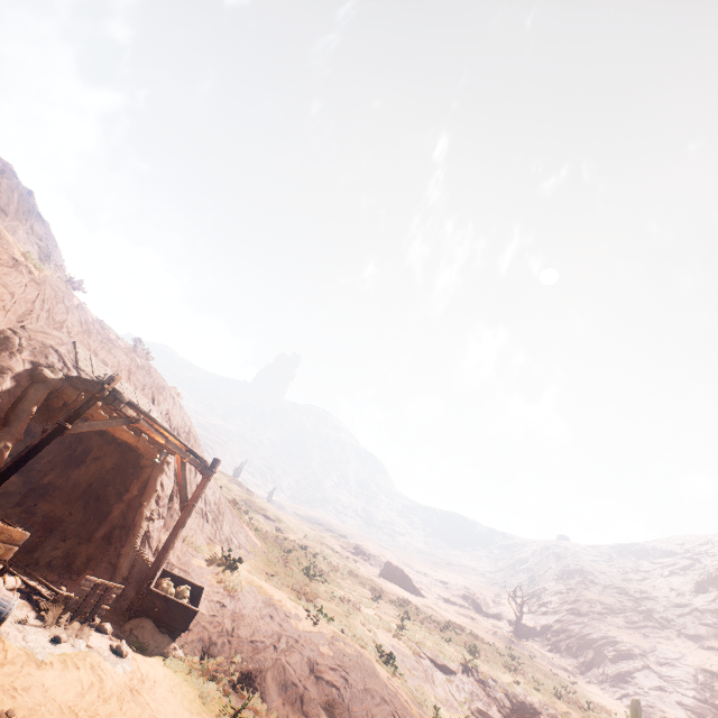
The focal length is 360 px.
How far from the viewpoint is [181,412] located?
657 inches

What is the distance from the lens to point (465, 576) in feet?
246

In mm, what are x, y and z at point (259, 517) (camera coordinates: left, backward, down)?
(12376, -44750, 19788)

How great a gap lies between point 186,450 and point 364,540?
2730 inches

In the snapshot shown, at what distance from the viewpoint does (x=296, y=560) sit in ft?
90.4

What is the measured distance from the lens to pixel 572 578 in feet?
212

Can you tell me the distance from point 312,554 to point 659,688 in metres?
36.6

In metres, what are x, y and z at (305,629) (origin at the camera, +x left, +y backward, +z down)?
(1.71, -11.52, 8.69)

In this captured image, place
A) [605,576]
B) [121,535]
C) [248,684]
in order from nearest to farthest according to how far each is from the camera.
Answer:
[248,684]
[121,535]
[605,576]

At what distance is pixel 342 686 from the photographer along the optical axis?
1023 cm

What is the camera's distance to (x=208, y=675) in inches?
368

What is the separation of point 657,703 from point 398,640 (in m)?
33.5

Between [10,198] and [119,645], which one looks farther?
[10,198]

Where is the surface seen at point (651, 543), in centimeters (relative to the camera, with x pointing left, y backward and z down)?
(-6248, -7675, 3945)

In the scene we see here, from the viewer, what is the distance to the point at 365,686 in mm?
10625

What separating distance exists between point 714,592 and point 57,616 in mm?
84373

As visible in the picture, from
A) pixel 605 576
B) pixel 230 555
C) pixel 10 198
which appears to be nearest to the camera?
pixel 230 555

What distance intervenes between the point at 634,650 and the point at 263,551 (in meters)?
49.4

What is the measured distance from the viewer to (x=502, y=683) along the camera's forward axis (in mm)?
20203

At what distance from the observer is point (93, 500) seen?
13.3 meters

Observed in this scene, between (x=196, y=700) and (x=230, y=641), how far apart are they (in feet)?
6.79

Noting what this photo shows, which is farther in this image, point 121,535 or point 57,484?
point 57,484
